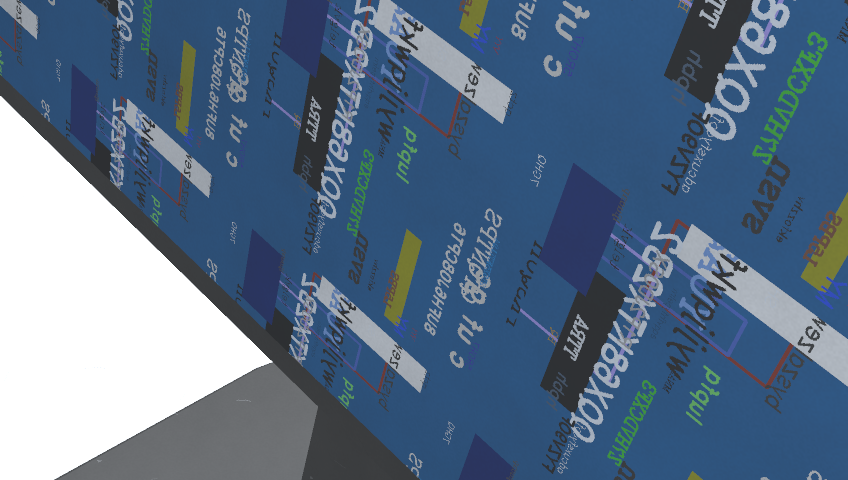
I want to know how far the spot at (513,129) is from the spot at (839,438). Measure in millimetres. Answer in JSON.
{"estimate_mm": 100}
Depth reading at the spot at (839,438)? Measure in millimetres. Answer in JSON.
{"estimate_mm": 267}
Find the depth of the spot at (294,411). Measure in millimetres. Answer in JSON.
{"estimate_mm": 544}
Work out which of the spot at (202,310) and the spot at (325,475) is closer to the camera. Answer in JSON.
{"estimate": "spot at (325,475)"}
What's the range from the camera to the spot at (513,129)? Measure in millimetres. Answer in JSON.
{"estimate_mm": 301}
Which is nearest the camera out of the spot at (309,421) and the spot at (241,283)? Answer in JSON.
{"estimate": "spot at (241,283)"}
